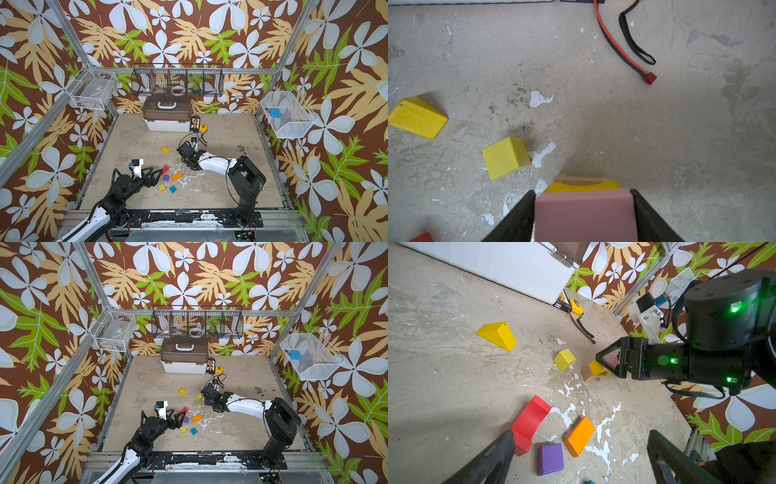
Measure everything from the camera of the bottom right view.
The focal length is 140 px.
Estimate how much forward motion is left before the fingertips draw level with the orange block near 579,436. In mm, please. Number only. 83
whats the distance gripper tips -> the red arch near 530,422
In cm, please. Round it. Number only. 12
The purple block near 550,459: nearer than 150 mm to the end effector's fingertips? yes
